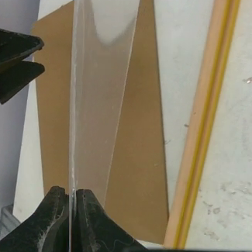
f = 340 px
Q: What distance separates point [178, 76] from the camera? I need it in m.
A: around 0.467 meters
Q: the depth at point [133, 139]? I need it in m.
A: around 0.520 meters
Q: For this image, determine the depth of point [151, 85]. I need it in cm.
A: around 49.3 centimeters
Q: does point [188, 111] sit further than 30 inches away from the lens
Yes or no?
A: no
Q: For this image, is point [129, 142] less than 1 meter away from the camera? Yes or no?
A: yes
